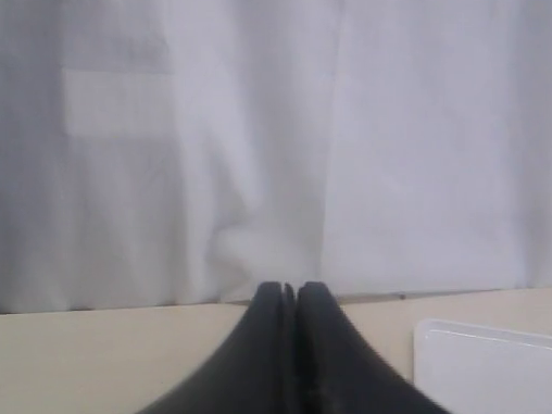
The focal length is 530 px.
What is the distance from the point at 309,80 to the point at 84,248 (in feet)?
1.088

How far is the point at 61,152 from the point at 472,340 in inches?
20.39

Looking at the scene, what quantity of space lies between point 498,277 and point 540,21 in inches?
13.80

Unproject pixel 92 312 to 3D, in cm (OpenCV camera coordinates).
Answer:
(-22.5, 12.9, 67.4)

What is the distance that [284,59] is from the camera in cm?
62.3

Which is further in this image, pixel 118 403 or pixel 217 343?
pixel 217 343

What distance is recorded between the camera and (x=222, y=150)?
634mm

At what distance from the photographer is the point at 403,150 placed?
2.240 feet

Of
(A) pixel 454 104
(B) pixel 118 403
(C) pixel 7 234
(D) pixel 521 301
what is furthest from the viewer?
(D) pixel 521 301

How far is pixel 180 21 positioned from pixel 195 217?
22.4 centimetres

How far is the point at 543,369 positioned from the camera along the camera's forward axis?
57.0cm

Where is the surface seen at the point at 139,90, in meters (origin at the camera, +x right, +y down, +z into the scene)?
(-0.152, -0.130, 0.606)

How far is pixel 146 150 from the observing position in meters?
0.625

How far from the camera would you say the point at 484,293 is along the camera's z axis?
2.480 feet

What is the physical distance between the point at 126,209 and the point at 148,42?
0.191 m

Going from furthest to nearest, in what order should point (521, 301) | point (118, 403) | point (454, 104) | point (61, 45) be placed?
point (521, 301)
point (454, 104)
point (61, 45)
point (118, 403)

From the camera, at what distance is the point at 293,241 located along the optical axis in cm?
68.3

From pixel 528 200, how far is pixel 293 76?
1.242 feet

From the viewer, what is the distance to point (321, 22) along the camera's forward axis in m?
0.619

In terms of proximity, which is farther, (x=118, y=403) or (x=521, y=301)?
(x=521, y=301)

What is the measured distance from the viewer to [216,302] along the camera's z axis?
27.55 inches

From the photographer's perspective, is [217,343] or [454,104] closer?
[217,343]

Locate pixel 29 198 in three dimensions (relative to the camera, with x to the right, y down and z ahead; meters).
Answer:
(-0.277, -0.010, 0.621)
